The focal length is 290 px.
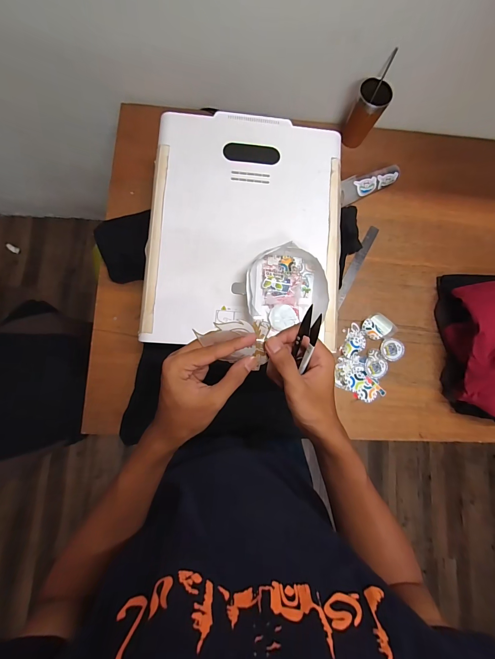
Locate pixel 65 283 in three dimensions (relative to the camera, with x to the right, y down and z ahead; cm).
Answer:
(-94.4, -24.1, 151.7)

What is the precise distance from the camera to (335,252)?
2.061 ft

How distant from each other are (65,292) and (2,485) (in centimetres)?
93.6

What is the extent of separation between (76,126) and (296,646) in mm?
1926

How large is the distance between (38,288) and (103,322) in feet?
3.614

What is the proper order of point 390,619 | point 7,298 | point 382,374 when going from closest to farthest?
point 390,619, point 382,374, point 7,298

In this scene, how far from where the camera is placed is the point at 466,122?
0.966 metres

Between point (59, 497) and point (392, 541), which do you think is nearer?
point (392, 541)

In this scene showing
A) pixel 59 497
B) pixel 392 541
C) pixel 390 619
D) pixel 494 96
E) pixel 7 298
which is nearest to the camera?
pixel 390 619

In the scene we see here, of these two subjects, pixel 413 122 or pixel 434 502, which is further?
pixel 434 502

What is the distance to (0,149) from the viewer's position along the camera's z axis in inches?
55.57

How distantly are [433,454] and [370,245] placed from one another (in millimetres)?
1322

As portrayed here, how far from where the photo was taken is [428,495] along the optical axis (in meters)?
1.524

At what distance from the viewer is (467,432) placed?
77.8 centimetres

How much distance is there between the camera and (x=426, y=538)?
149.8cm

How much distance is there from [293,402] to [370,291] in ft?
2.007

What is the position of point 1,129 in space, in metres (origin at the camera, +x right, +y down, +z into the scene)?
(-1.151, -0.939, 1.369)

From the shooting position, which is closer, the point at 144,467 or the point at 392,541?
the point at 144,467

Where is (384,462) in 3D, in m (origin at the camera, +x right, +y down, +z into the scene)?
(0.703, 0.684, 1.506)

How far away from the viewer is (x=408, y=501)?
1.508m

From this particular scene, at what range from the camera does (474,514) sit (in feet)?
5.025

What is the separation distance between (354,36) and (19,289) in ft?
5.790

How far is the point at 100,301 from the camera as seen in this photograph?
72.9 cm
